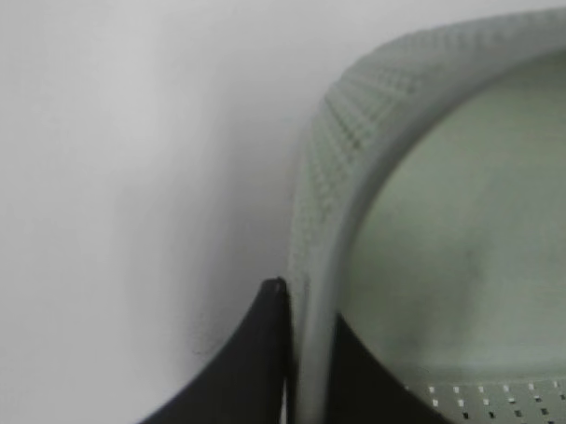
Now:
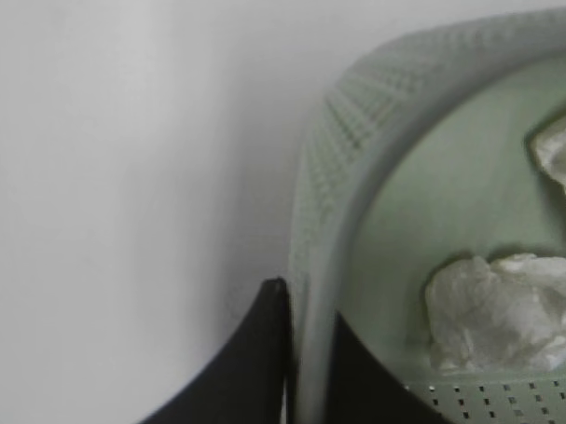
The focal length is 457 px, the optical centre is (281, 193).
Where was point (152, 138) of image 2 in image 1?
[115, 187]
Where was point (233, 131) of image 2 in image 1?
[193, 177]
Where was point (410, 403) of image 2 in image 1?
on the gripper
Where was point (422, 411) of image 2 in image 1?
on the gripper
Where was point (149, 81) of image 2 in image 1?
[110, 134]
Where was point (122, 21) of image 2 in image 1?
[82, 81]
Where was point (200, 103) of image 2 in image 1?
[160, 153]
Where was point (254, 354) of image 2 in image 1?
on the gripper
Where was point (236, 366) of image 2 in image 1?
on the gripper
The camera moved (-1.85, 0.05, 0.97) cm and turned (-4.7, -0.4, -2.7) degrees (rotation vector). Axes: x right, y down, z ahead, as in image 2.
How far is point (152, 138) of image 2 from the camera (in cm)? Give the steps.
In image 1: (115, 187)
Lens distortion: small
Without the rotation = (115, 187) rotated by (4.7, 0.4, 2.7) degrees = (119, 142)
Parallax in x = 119 - 152 = -33 px
Pixels from centre = 119 - 281 = -162 px
Depth = (focal length * move right - pixels from centre * move ahead) / parallax = (457 * (-1.85) - (-162) * 0.97) / (-33) = (-845.45 - (-157.14)) / (-33) = -688.31 / (-33) = 20.9 cm
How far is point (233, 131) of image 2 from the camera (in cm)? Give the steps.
In image 1: (193, 177)
Lens distortion: small
Without the rotation = (193, 177) rotated by (4.7, 0.4, 2.7) degrees = (197, 135)
Parallax in x = 197 - 233 = -36 px
Pixels from centre = 197 - 281 = -84 px
Depth = (focal length * move right - pixels from centre * move ahead) / parallax = (457 * (-1.85) - (-84) * 0.97) / (-36) = (-845.45 - (-81.48)) / (-36) = -763.97 / (-36) = 21.2 cm
